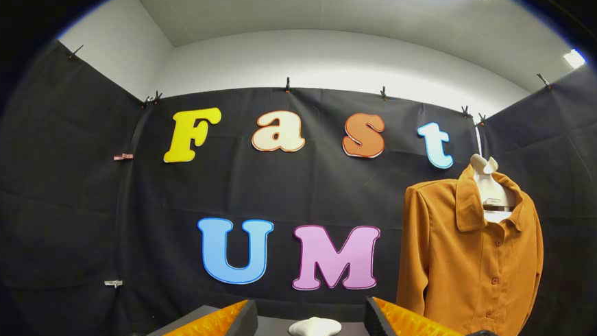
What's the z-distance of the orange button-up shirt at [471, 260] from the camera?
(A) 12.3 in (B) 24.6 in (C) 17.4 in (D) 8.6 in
(A)

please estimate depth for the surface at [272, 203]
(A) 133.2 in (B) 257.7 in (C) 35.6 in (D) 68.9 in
(C)

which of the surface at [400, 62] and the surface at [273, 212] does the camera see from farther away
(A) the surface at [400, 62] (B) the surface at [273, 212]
(A)

